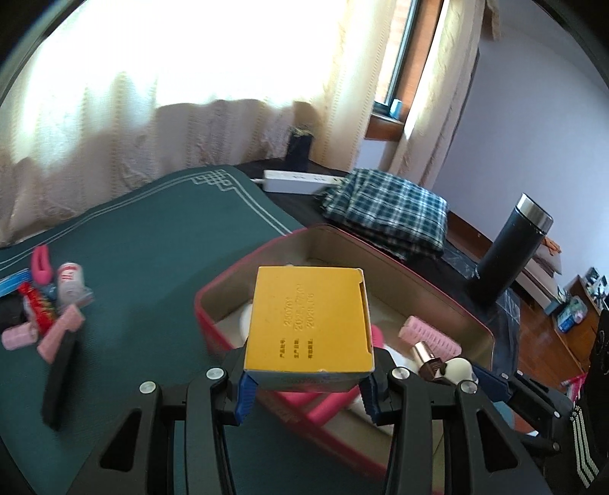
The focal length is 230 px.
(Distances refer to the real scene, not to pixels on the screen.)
Q: distance the spot at pixel 294,437 and the spot at pixel 232,294
Round it.
A: The distance separating the spot at pixel 294,437 and the spot at pixel 232,294 is roughly 14 centimeters.
Q: depth of the spot at pixel 176,103
Round it.
A: From where the picture was taken, the spot at pixel 176,103 is about 30 centimeters away.
Q: What's the depth to the spot at pixel 294,437? Round it.
A: The distance between the lens and the spot at pixel 294,437 is 15 centimeters.
Q: Is the spot at pixel 248,397 nearer to the point the photo was taken from than the spot at pixel 232,294? True or false?
A: true
Q: Determine whether the spot at pixel 323,215 or the spot at pixel 292,129 is closer to the camera.
A: Checking the spot at pixel 323,215 against the spot at pixel 292,129, the one with less depth is the spot at pixel 323,215.
Q: What's the z-distance of the spot at pixel 309,315 from the camera? Round it.
A: Relative to the camera, the spot at pixel 309,315 sits at a depth of 8 centimeters.
Q: how far is the spot at pixel 292,129 from the spot at pixel 248,397 in real life
Round it.
A: The spot at pixel 292,129 lies at a distance from the spot at pixel 248,397 of about 51 centimeters.
